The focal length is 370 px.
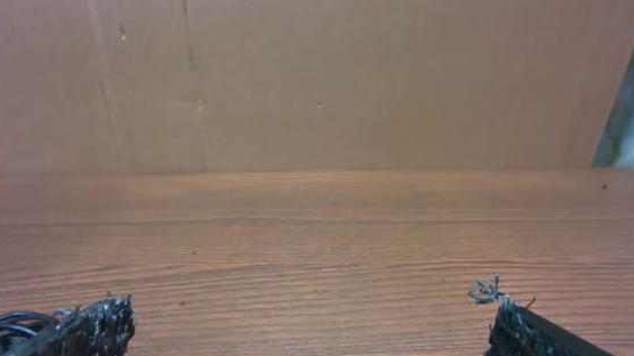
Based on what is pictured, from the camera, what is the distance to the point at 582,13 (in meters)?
0.539

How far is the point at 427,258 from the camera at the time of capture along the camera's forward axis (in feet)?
1.354

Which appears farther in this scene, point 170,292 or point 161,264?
point 161,264

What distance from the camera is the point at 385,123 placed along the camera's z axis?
1.991 feet

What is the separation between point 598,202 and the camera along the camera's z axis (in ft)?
1.729

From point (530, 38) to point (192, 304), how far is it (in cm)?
58.3

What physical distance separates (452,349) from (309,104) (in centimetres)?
40.9

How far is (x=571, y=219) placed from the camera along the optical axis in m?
0.485

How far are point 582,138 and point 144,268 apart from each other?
689 mm

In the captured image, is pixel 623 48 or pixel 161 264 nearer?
pixel 161 264

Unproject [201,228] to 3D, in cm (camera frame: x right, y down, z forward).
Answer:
(-14.8, 6.5, 47.2)

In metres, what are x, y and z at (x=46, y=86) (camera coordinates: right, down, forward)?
(-0.426, -0.145, 0.578)

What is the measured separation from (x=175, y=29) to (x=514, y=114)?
544 millimetres

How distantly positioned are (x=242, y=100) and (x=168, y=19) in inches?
6.10

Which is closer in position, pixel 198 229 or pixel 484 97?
pixel 198 229

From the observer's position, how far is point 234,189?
0.573m

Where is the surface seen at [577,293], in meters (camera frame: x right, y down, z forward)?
(0.254, 0.113, 0.358)

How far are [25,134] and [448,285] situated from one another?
687mm

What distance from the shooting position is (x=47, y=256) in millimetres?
421

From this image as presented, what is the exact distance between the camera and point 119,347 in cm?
8.9

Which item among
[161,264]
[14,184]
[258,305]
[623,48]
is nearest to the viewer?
[258,305]

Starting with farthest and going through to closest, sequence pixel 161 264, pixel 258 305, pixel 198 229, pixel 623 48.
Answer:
1. pixel 623 48
2. pixel 198 229
3. pixel 161 264
4. pixel 258 305

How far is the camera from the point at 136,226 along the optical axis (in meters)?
0.480
